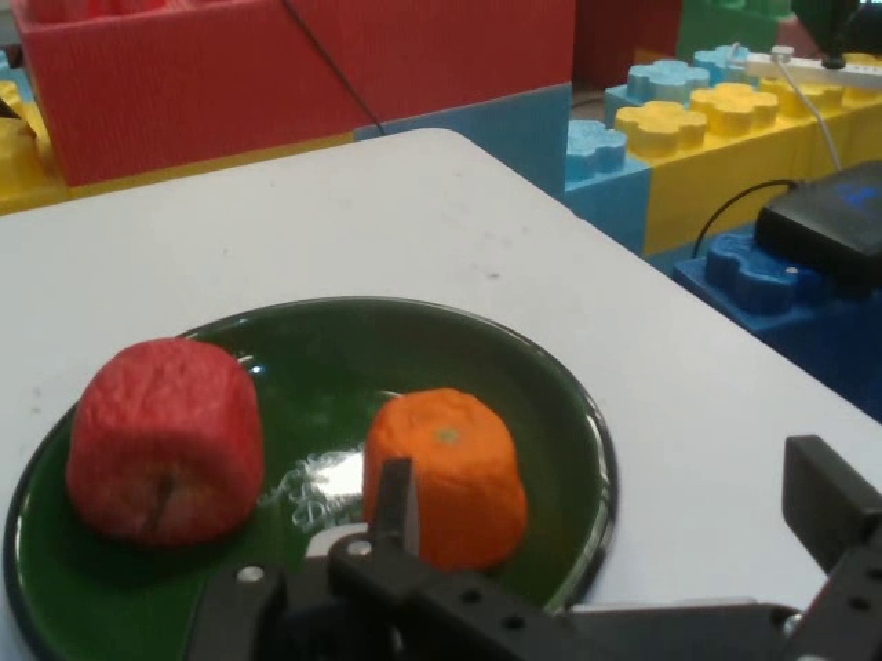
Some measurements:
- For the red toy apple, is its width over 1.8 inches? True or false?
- true
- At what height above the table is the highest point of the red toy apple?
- 2.6 inches
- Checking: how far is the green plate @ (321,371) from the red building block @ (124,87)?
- 21.3 inches
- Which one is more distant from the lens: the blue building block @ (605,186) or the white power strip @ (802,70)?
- the white power strip
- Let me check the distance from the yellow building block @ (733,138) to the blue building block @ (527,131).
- 16.0 inches
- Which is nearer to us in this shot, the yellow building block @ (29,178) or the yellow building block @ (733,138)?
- the yellow building block @ (29,178)
